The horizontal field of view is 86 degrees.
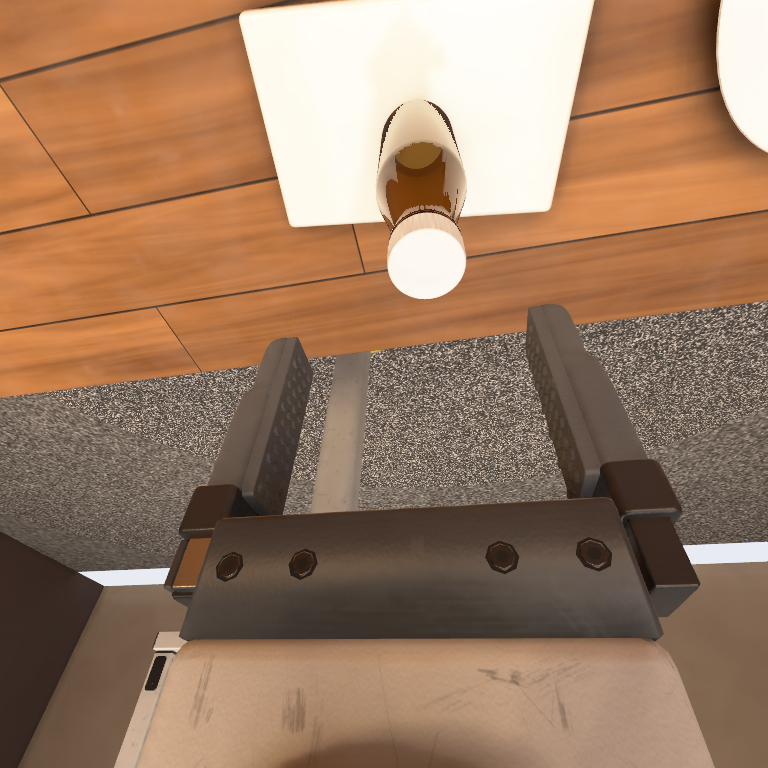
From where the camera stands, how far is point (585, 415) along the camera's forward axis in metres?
0.088

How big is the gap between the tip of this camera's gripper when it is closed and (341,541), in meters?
0.074

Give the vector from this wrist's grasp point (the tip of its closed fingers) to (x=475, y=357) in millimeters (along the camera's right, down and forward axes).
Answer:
(328, -84, 1385)

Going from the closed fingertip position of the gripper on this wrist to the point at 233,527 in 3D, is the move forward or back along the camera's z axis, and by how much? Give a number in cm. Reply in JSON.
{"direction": "back", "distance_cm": 5.5}

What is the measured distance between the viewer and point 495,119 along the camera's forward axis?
0.292m

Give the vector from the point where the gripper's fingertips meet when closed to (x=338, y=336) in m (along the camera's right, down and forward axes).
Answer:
(-0.060, -0.040, 0.332)

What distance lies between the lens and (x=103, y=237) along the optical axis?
38.5 cm

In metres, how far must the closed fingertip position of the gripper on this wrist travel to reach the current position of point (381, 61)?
0.244

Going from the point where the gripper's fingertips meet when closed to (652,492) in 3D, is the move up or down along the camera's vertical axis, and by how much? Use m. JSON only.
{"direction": "down", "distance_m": 0.032}

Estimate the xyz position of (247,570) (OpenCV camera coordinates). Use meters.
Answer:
(-0.023, 0.031, 0.068)

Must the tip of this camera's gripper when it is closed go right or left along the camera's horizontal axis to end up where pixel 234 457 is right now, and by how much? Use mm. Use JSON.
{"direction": "left", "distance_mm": 44}

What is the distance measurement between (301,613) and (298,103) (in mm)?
327

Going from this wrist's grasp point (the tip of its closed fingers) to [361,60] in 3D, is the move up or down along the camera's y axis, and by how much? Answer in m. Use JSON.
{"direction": "up", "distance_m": 0.199}

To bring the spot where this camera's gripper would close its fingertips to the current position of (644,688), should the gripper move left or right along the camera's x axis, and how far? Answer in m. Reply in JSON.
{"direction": "right", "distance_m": 0.022}

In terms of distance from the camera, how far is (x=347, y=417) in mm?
988

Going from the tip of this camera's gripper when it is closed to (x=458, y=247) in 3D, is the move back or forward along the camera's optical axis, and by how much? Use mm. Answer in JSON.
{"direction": "forward", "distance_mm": 41}

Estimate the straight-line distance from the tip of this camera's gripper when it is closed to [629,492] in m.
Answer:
0.073

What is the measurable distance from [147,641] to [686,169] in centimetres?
404.0

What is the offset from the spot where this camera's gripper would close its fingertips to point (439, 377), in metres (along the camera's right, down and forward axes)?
(0.206, -0.012, 1.465)

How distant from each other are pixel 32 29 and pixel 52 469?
2.520 m
